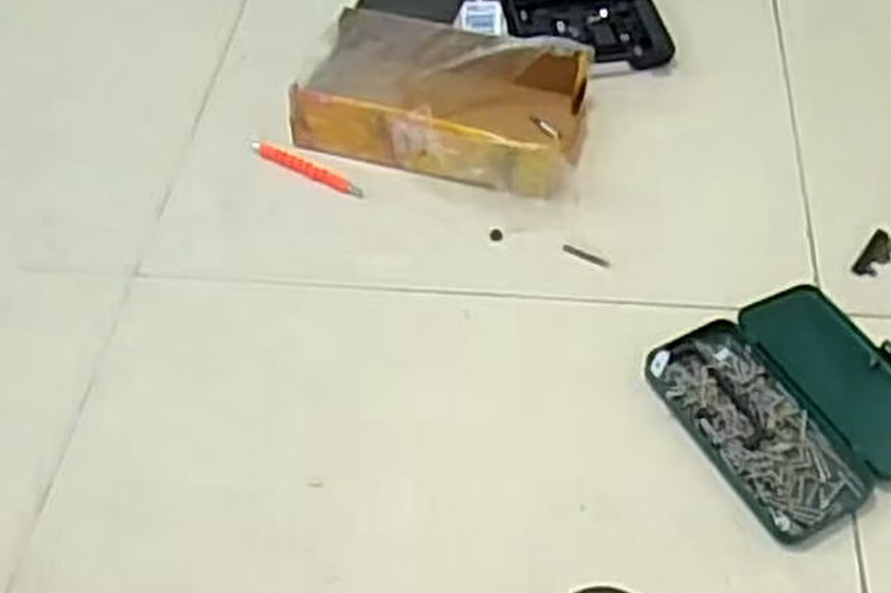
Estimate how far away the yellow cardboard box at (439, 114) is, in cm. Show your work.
Edge pixels: (290, 87), (585, 134)
True size: about 38.1 cm
Size in the image = sqrt((585 - 290)^2 + (134 - 87)^2) = 299 px
Focal length: about 1050 px
Distance from the camera = focal length * true size / size in the image = 1050 * 38.1 / 299 = 133.8 cm
